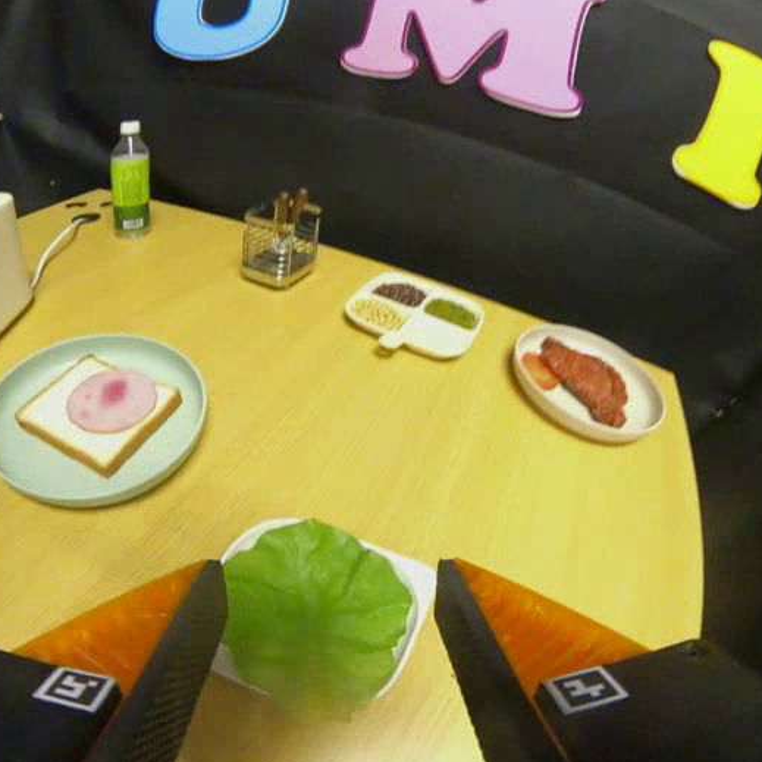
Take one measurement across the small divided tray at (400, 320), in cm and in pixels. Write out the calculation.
Actual size ≈ 16.1 cm
Edge pixels: (353, 296), (473, 338)
Apparent size = sqrt((473 - 353)^2 + (338 - 296)^2) = 127 px
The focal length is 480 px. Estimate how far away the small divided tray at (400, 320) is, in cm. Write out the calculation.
Distance from the camera = focal length * actual size / apparent size = 480 * 16.1 / 127 = 60.9 cm
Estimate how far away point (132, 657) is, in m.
0.08
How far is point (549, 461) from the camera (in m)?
0.42
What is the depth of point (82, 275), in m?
0.58
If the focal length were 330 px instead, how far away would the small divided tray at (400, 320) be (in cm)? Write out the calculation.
Distance from the camera = focal length * actual size / apparent size = 330 * 16.1 / 127 = 41.8 cm
